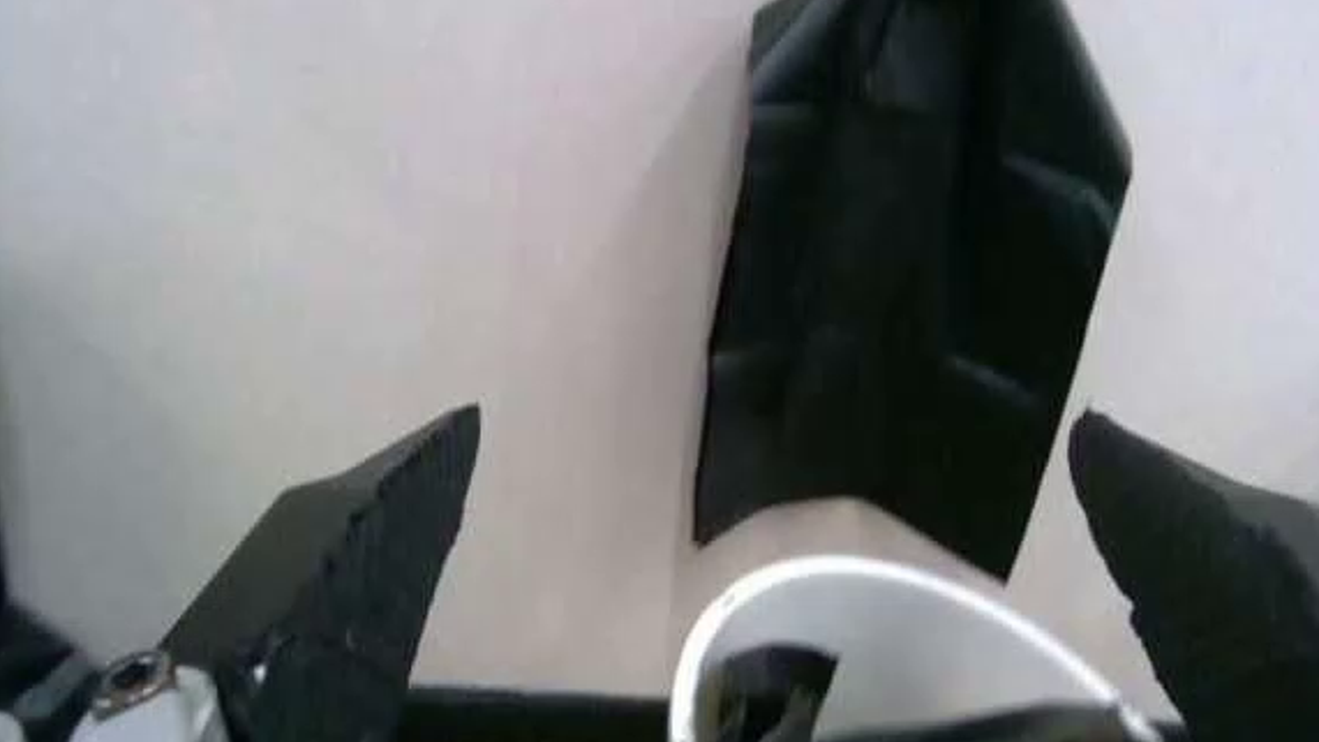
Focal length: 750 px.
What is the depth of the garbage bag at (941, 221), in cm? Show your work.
True size ≈ 24.9 cm
Edge pixels: (741, 193), (1107, 245)
Apparent size = √((1107 - 741)² + (245 - 193)²) = 370 px
Depth = focal length × true size / apparent size = 750 × 24.9 / 370 = 50.5 cm
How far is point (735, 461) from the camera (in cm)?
53.9
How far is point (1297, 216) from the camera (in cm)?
61.6
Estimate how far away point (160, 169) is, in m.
0.463
